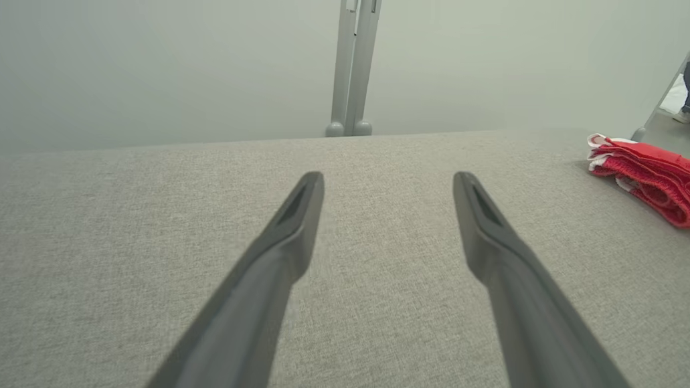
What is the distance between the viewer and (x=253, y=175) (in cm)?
31.1

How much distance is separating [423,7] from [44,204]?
62.5cm

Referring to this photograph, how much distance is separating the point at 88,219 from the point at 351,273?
0.637 feet

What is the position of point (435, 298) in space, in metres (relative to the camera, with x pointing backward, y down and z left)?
(-0.220, 0.070, -0.061)

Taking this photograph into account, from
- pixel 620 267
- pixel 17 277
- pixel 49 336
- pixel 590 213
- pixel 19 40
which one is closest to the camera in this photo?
pixel 49 336

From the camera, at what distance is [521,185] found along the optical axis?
0.34m

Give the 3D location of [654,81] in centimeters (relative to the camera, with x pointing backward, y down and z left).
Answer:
(-82.8, -32.6, -90.5)

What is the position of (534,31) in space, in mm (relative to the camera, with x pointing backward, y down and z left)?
(-668, -368, -427)

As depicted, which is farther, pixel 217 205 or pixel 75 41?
pixel 75 41

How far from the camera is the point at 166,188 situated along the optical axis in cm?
28.5

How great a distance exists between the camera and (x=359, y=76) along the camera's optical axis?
25.59 inches

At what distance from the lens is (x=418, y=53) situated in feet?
2.13

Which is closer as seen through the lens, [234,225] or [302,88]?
[234,225]

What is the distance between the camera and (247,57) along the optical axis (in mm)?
566

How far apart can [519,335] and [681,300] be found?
303 mm

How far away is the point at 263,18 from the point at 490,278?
580 millimetres

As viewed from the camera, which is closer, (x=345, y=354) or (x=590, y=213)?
(x=345, y=354)

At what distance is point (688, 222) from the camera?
294 millimetres

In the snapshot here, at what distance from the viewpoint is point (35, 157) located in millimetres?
312

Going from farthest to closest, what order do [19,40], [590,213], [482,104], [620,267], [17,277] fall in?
1. [482,104]
2. [19,40]
3. [590,213]
4. [620,267]
5. [17,277]

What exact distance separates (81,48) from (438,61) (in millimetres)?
627

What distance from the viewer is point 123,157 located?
1.062 feet

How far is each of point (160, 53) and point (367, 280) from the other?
1.697 ft
